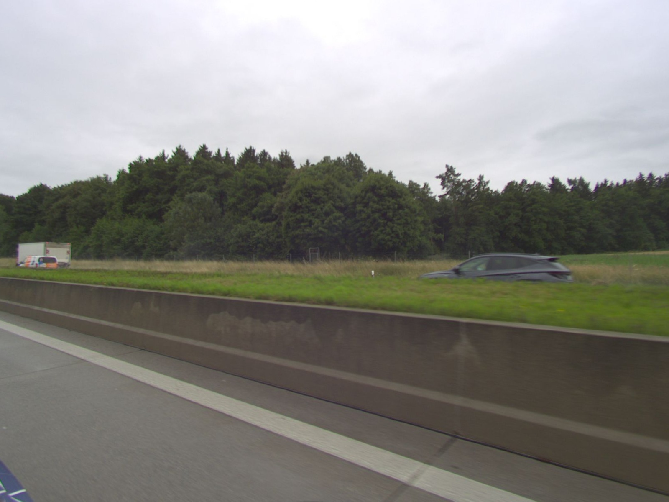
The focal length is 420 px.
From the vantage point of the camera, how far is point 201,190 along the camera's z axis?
76.2 metres

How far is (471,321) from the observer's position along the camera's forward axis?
3693 millimetres

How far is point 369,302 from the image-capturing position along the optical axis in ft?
14.5

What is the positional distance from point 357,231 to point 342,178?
1838 centimetres

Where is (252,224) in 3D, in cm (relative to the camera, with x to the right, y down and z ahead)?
(-1288, -409, 6513)

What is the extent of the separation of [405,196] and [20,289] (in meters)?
36.3

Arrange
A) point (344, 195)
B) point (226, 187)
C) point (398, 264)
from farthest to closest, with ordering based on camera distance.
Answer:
1. point (226, 187)
2. point (344, 195)
3. point (398, 264)

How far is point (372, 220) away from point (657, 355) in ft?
125

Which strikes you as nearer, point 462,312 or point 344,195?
point 462,312

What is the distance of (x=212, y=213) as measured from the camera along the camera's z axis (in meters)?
65.2

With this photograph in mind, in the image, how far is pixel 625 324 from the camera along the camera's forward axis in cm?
309

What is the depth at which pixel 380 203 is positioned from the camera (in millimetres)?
41510

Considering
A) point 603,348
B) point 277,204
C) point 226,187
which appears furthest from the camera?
point 226,187

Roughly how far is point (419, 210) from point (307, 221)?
11341 mm

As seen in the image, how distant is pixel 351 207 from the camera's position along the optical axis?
42788mm

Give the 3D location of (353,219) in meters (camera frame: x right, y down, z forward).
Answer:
(1.93, -3.11, 42.76)

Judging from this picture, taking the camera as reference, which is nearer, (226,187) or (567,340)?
(567,340)

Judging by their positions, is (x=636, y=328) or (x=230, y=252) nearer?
(x=636, y=328)

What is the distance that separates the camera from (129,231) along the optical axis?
243 ft

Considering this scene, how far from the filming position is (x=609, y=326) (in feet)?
10.3

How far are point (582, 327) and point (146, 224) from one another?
8112cm

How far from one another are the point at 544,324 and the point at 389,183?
3947 cm

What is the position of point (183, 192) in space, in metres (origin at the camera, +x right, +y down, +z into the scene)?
(-28.91, -10.95, 78.42)
